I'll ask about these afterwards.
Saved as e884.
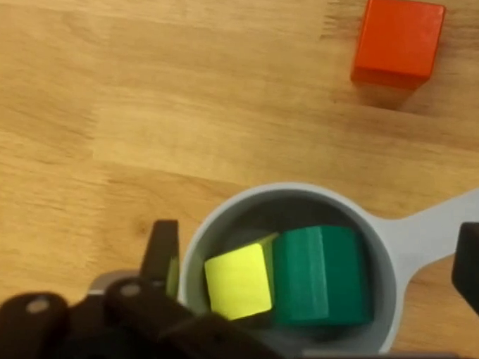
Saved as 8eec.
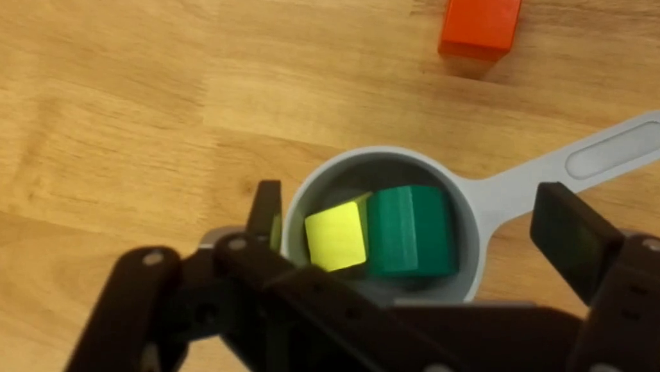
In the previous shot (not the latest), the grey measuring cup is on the right.
